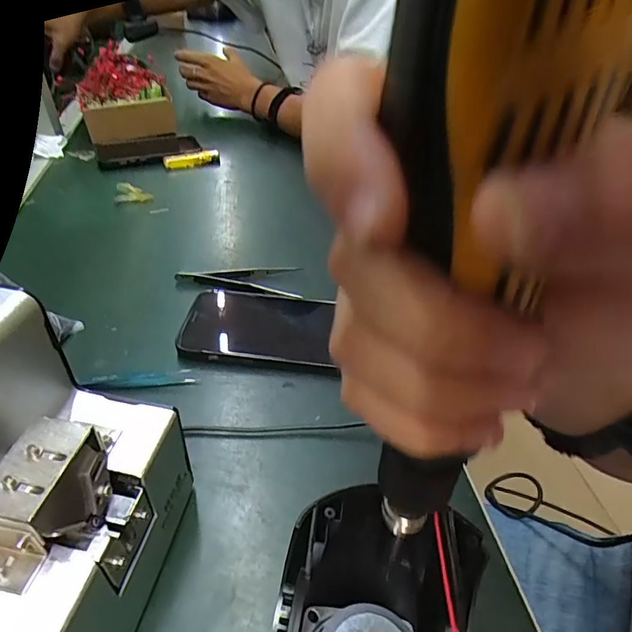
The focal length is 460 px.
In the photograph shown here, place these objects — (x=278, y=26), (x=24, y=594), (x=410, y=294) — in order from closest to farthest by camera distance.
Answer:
(x=410, y=294) < (x=24, y=594) < (x=278, y=26)

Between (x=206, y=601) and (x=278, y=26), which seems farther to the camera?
(x=278, y=26)

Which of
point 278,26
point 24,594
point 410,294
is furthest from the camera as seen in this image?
point 278,26

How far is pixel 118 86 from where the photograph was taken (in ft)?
2.42

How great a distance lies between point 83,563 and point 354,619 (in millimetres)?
111

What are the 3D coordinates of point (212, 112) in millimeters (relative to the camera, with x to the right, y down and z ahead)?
(-189, -373, 843)

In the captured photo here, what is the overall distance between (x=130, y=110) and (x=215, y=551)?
0.69 m

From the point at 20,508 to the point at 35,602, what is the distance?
0.04 m

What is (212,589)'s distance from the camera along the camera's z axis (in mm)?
248

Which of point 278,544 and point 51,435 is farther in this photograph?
point 278,544

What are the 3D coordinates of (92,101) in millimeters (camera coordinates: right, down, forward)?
(-346, -333, 714)

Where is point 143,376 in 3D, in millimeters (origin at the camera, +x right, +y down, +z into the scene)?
(-130, 45, 346)

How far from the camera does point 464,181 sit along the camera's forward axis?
0.09 meters

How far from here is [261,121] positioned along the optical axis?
0.80 m

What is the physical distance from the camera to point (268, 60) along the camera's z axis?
45.50 inches

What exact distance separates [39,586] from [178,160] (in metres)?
0.59

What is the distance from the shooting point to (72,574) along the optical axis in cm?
17.8

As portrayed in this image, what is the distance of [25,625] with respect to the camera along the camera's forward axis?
0.17 m

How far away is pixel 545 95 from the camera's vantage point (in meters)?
0.08

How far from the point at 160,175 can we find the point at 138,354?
1.185 ft

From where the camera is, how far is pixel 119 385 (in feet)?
1.13

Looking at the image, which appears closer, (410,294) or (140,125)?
(410,294)

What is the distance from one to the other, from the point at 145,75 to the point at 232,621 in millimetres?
845
